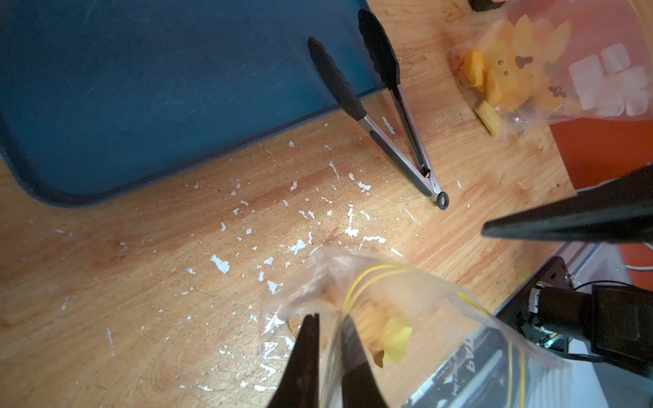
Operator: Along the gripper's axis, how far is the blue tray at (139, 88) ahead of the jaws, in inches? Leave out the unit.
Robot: 6.5
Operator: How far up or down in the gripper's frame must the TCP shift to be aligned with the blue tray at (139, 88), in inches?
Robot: 3.0 up
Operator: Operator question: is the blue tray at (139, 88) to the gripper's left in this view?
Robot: yes
